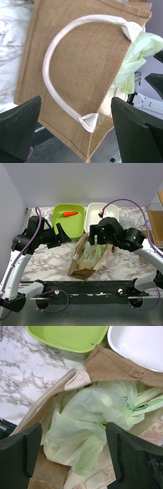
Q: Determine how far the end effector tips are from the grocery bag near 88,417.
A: 5.9 centimetres
